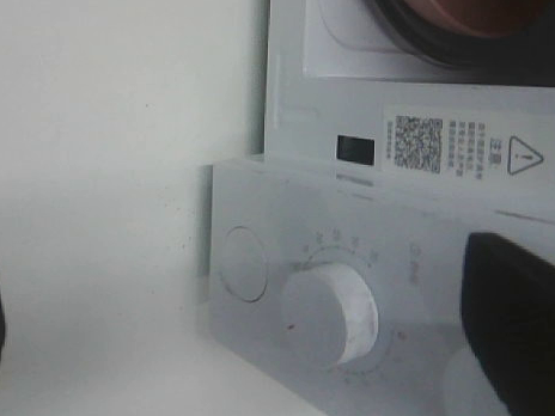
On the wrist camera, does the arm need to shift up or down to be pointed dead at the white dial? down
so is the white dial left of the tool tip or what
(Y/N) N
What is the projected distance from the fingertips to the white dial along the approach direction? 82 millimetres
